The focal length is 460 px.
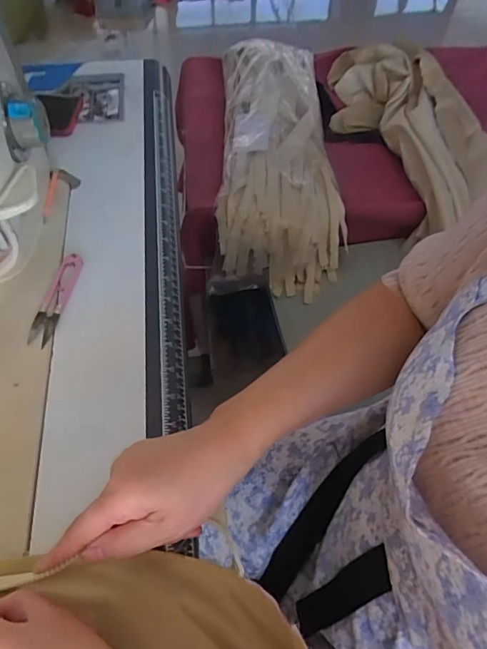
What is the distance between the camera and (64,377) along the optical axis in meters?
0.400

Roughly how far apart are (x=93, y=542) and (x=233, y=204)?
56.2 cm

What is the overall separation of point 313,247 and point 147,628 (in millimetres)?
592

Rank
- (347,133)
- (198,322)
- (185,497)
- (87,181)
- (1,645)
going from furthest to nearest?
(198,322) > (347,133) > (87,181) > (185,497) > (1,645)

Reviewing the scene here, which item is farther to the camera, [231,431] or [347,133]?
[347,133]

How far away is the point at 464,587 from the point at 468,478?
5.1 cm

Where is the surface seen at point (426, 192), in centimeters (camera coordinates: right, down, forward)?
(30.3, -21.9, 76.9)

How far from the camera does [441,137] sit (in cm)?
84.3

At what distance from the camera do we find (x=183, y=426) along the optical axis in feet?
1.263

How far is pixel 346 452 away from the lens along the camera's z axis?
1.594ft

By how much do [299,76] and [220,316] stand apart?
521 mm

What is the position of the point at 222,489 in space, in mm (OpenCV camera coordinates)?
(-13, 105, 295)

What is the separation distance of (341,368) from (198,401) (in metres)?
0.851

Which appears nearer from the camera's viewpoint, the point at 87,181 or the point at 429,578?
the point at 429,578

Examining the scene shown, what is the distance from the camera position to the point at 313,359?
1.165 ft

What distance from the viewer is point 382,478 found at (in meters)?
0.414

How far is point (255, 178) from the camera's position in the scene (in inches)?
29.53

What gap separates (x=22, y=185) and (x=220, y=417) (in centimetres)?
25.4

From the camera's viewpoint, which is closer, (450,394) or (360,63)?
(450,394)

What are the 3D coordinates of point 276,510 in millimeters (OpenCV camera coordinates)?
(35, 196, 488)

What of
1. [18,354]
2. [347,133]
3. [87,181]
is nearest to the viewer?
[18,354]

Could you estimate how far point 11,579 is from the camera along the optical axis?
0.300 meters

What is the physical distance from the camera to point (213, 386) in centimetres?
118.2
